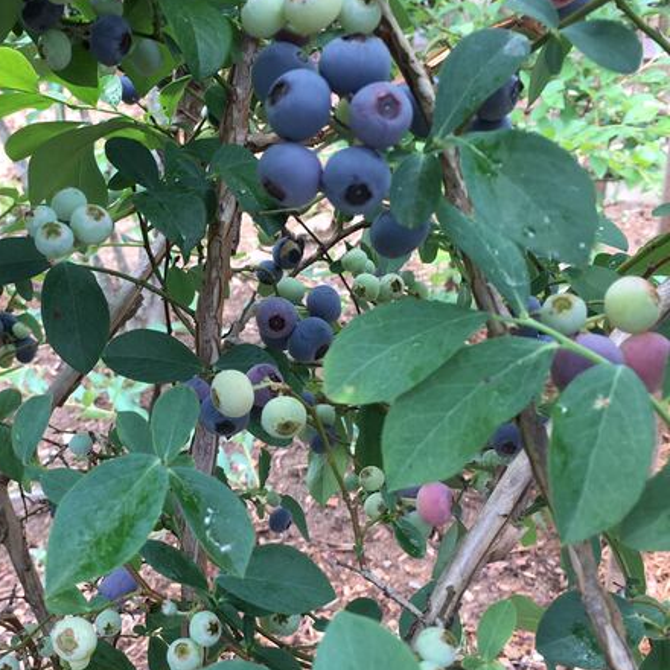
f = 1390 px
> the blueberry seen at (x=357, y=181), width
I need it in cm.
1.6 cm
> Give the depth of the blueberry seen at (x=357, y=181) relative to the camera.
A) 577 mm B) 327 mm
B
